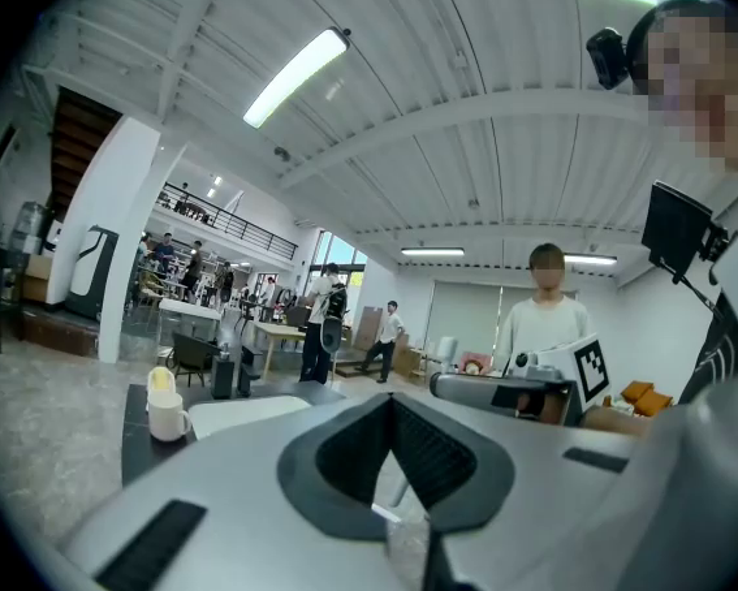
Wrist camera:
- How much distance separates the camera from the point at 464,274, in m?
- Roughly 4.100 metres.
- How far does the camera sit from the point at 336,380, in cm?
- About 296.1 centimetres.
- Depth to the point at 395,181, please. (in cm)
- Close to 217.4 centimetres.
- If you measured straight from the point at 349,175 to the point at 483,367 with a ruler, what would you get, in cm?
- Looks like 404.5 centimetres.
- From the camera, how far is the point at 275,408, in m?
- 0.601 metres, roughly.
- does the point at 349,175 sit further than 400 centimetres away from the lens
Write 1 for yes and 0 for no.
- 0
